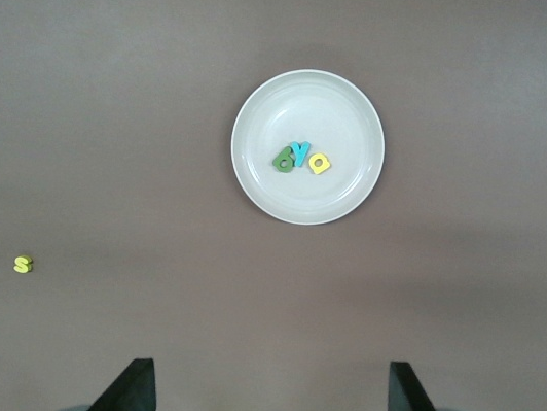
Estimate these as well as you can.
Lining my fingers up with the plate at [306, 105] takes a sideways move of 21 millimetres to the right.
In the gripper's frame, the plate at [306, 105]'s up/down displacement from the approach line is 173 millimetres up.
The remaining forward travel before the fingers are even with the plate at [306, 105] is 379 millimetres.
